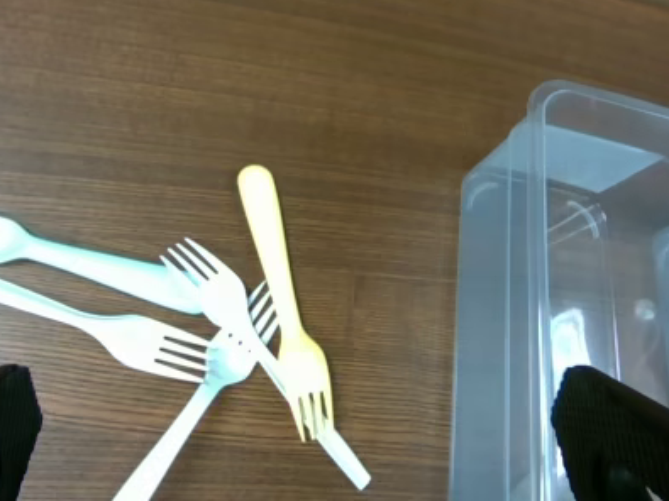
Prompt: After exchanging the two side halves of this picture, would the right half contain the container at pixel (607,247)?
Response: no

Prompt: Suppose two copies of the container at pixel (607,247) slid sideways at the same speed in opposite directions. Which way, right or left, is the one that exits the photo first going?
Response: right

